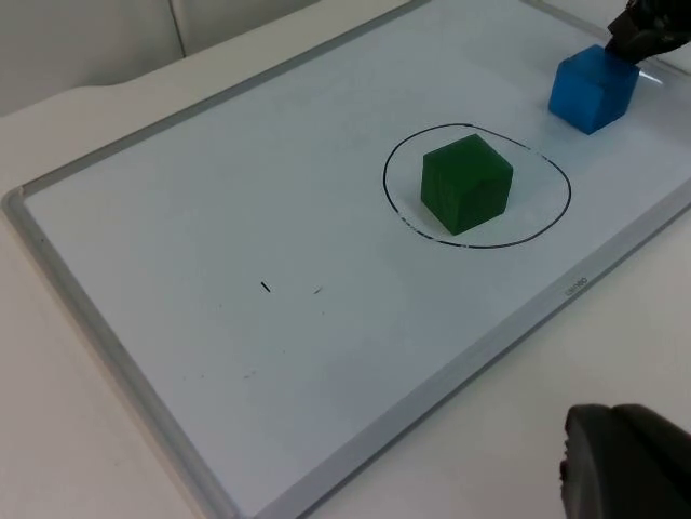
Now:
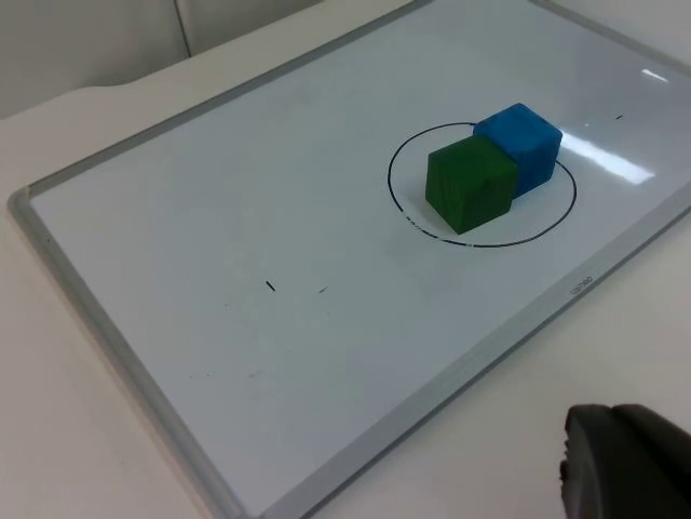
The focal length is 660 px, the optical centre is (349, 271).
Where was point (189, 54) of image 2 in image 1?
[184, 54]
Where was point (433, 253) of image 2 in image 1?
[428, 254]
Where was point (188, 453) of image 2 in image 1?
[181, 454]
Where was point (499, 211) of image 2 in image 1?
[494, 212]
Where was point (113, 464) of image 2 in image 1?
[106, 465]
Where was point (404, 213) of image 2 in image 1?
[399, 214]
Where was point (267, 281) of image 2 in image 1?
[262, 282]
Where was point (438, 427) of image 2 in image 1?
[433, 428]
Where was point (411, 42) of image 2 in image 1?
[407, 43]
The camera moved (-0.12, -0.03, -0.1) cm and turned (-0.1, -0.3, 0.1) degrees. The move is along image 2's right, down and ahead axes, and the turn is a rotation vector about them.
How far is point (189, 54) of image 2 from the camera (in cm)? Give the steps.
In image 1: (184, 54)
Lens distortion: small
Corrected for the turn = (184, 54) rotated by (0.1, 0.3, -0.1) degrees = (187, 53)
Shift in x = 187 - 189 = -2 px, too small to triangulate
Depth: about 77.4 cm
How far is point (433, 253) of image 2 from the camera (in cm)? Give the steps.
In image 1: (428, 254)
Lens distortion: small
Corrected for the turn = (428, 254) rotated by (0.1, 0.3, -0.1) degrees = (431, 253)
Shift in x = 431 - 433 = -2 px, too small to triangulate
Depth: about 51.6 cm
